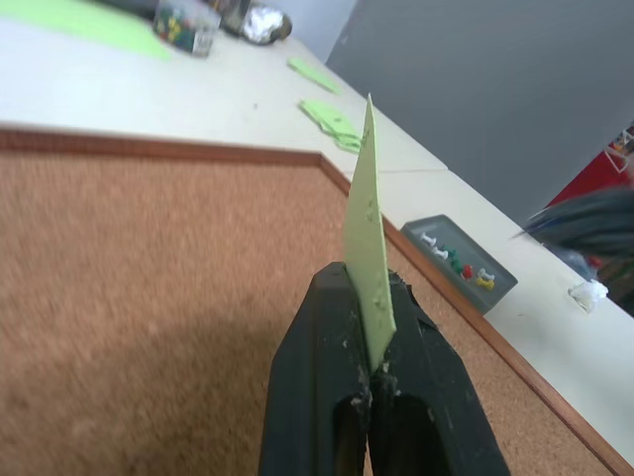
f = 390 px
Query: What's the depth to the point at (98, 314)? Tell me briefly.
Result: Estimated at 122mm.
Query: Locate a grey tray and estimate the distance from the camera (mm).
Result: (495, 281), 339mm
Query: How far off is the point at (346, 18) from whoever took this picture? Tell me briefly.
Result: Approximately 796mm.
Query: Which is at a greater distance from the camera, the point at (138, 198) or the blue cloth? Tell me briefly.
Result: I don't see any blue cloth in this image.
